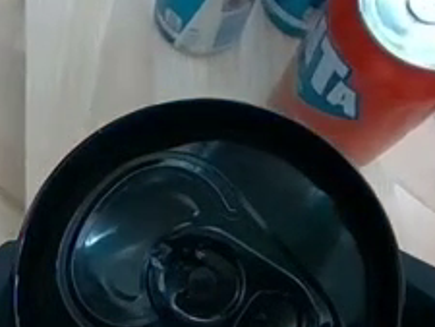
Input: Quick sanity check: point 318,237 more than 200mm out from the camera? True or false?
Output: False
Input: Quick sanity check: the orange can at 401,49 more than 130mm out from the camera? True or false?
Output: True
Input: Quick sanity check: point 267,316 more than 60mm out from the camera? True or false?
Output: True
